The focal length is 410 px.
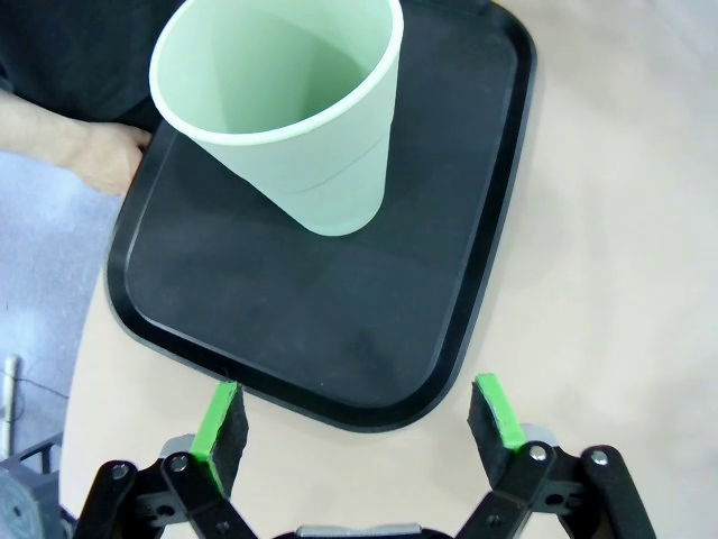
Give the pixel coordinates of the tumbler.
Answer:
[297,125]

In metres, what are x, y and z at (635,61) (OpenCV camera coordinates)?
(0.247, -0.191, 0.264)

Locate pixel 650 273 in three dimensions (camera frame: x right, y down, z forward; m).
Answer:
(0.211, -0.002, 0.241)

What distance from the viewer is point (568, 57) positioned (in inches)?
10.62

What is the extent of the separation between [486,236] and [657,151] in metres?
0.176

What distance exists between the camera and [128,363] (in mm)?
269

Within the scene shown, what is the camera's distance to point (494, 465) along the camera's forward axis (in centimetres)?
10.0

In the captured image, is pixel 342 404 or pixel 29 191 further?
pixel 29 191

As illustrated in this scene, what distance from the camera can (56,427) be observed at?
1.146m

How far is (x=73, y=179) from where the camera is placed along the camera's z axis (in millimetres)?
1264

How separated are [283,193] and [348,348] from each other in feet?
0.403

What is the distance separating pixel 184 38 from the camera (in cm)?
12.1

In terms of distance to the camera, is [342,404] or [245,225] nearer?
[342,404]

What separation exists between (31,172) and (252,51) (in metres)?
1.821

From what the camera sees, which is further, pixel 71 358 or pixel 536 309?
pixel 71 358

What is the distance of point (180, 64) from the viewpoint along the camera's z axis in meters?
0.124

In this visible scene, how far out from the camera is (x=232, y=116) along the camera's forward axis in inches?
6.64

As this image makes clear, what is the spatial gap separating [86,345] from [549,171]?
37.8 centimetres
